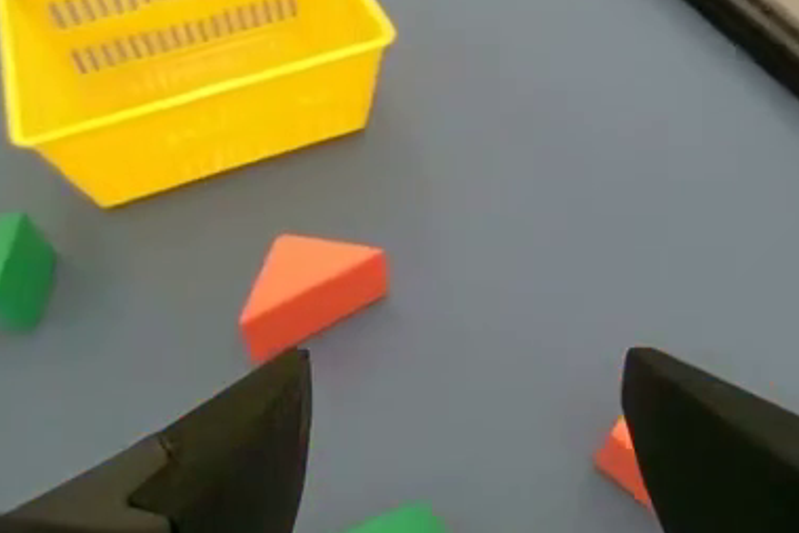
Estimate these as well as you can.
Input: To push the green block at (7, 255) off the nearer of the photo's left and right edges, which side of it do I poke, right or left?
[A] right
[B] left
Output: A
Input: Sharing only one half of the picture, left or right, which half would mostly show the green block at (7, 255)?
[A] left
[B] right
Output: A
